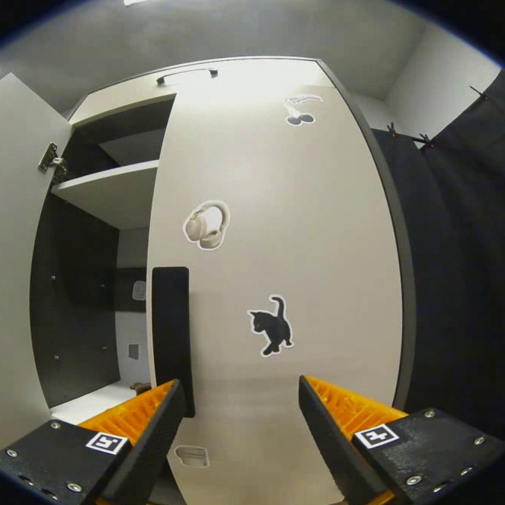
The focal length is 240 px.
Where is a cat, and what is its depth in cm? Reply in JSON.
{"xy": [272, 324], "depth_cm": 21.1}
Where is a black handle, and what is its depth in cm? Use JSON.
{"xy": [171, 336], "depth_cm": 19.1}
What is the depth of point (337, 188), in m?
0.228
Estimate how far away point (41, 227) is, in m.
0.302
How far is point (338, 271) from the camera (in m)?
0.214
